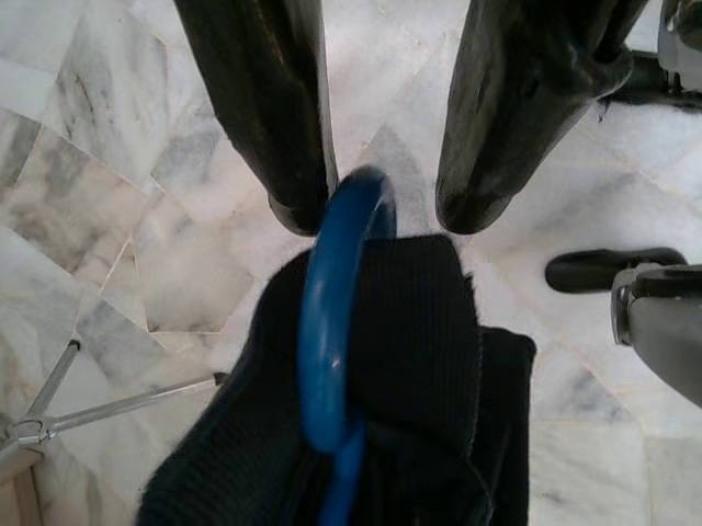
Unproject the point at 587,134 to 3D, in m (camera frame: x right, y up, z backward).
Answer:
(0.328, 0.188, -0.594)

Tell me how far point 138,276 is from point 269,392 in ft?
2.989

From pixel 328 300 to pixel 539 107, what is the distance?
41 millimetres

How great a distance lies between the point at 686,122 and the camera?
1.845 ft

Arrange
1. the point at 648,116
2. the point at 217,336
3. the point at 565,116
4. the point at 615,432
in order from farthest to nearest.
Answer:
the point at 217,336 > the point at 615,432 > the point at 648,116 > the point at 565,116

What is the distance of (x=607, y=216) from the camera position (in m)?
0.610

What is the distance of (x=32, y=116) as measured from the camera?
865 mm

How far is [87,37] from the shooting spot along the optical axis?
2.601 ft

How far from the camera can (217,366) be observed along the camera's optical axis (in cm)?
88.2

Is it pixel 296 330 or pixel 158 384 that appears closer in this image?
pixel 296 330

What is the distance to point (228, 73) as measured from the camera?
0.192ft

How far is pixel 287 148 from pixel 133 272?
0.922 m

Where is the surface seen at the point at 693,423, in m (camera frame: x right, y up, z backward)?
(0.511, -0.228, -0.636)

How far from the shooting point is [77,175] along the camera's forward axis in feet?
2.849

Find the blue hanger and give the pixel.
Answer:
(335, 330)

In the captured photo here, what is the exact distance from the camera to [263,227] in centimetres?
78.2

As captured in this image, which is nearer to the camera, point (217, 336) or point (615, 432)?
point (615, 432)

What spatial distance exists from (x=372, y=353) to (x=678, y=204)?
2.231 feet
